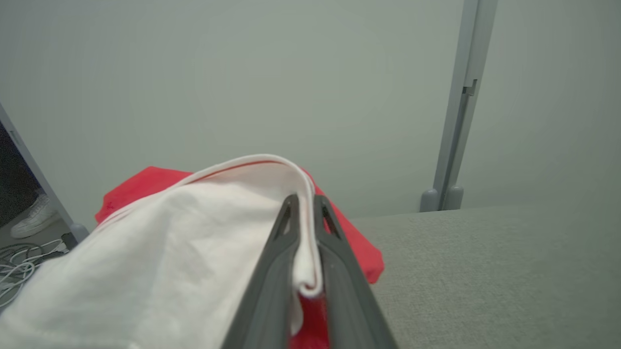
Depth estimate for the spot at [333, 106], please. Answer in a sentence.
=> From where the picture was taken, the spot at [333, 106] is about 52.2cm away.
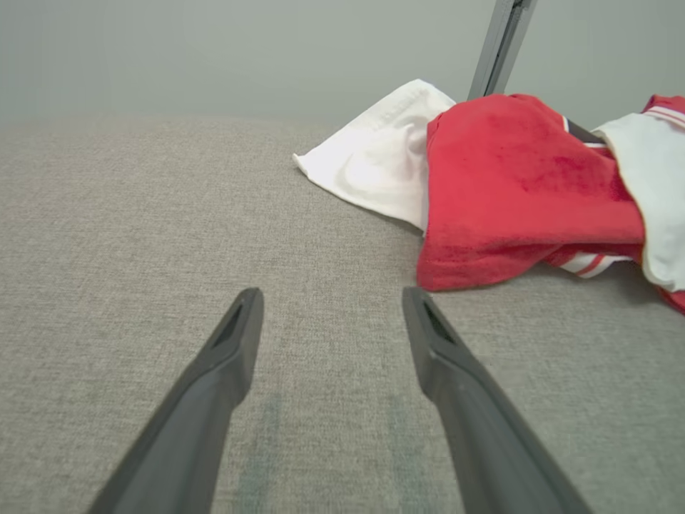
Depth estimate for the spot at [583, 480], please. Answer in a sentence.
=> From where the picture was taken, the spot at [583, 480] is about 12.3cm away.
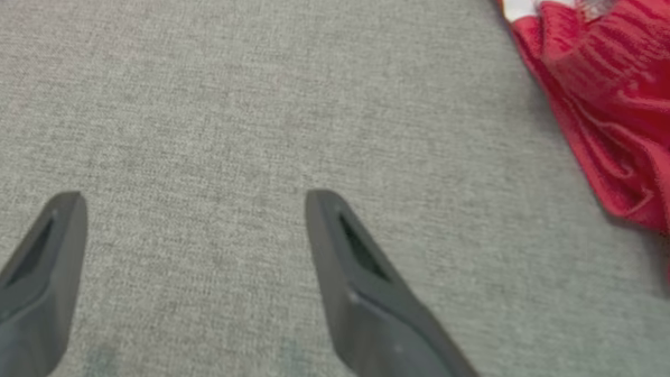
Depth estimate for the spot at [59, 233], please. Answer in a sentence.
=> From where the picture was taken, the spot at [59, 233] is about 8.4cm away.
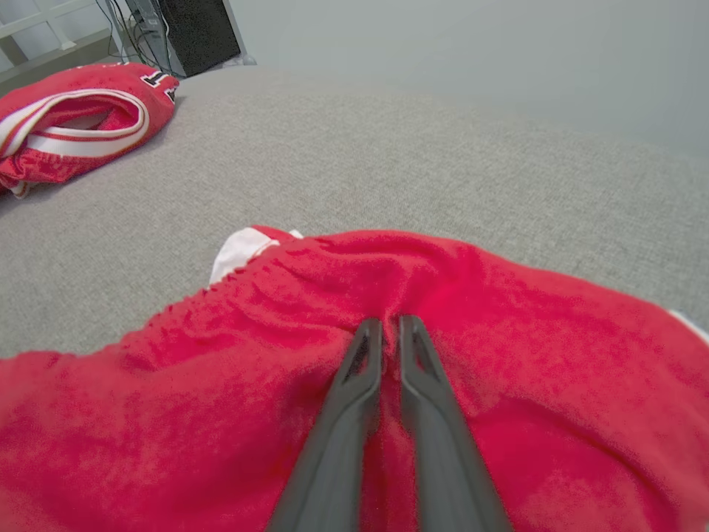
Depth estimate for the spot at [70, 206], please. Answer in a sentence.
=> From where the picture was taken, the spot at [70, 206] is about 24.5cm away.
